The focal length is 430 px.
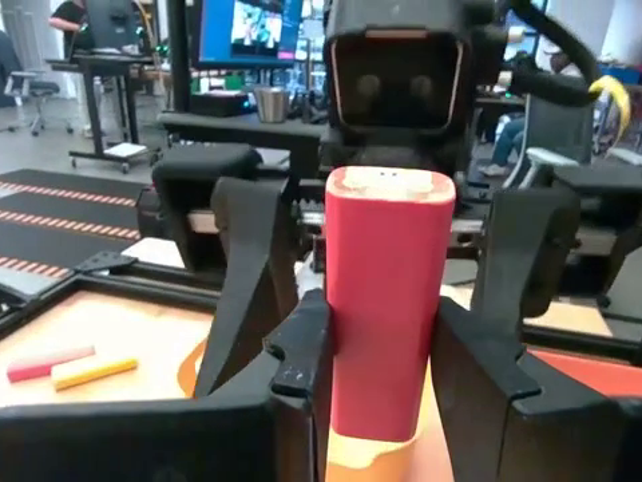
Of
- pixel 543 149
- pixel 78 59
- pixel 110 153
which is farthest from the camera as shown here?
pixel 110 153

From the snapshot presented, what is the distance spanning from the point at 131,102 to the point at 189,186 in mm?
4450

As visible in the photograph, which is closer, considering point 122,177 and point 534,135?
point 534,135

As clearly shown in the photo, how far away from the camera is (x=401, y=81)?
5.94 inches

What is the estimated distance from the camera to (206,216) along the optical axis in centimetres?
18.5

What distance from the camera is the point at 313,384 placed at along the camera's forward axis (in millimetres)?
66

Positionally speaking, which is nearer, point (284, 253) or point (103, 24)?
point (284, 253)

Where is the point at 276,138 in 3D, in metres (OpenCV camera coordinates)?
(-0.107, -0.248, 1.065)

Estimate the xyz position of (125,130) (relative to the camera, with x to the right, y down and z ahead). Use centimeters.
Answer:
(-184.6, -104.4, 421.5)

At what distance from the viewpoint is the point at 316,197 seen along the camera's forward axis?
16.9 centimetres

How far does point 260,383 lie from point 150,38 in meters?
4.495

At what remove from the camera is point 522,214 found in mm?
139

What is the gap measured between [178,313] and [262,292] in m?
0.466

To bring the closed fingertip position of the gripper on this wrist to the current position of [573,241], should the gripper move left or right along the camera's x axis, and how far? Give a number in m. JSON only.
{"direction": "right", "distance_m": 0.073}

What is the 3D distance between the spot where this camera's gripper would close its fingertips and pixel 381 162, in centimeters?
7.3

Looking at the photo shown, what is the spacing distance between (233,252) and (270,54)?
1.348 meters

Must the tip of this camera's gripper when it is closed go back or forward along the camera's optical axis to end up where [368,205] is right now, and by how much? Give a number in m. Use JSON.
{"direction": "back", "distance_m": 0.019}

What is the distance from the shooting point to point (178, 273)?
627 mm

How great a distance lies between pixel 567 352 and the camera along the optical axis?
498 mm

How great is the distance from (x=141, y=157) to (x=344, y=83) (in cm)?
432.9

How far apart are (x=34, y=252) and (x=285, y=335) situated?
2902mm

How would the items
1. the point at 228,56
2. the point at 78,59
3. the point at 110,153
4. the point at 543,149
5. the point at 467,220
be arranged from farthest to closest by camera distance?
the point at 110,153 > the point at 78,59 > the point at 543,149 > the point at 228,56 > the point at 467,220

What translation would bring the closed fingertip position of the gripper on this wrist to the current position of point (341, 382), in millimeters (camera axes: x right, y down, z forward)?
(-12, 16, 1)

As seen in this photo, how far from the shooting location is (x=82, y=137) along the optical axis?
4.780 metres

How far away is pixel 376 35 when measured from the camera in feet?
0.443

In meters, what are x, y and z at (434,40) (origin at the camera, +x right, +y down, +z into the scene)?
(0.036, -0.063, 0.135)

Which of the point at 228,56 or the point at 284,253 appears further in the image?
the point at 228,56
